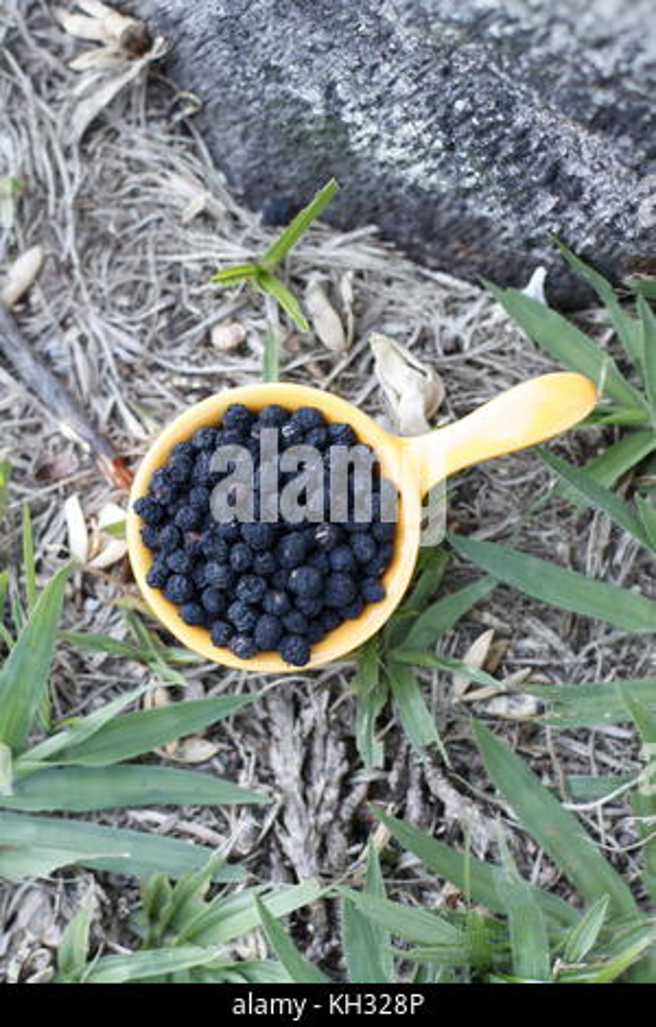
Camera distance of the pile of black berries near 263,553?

62.0 centimeters

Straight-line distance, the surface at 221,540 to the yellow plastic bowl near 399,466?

6.1 centimeters

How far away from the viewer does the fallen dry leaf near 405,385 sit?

65.9 centimeters

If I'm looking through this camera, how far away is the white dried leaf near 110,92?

68.4 centimeters

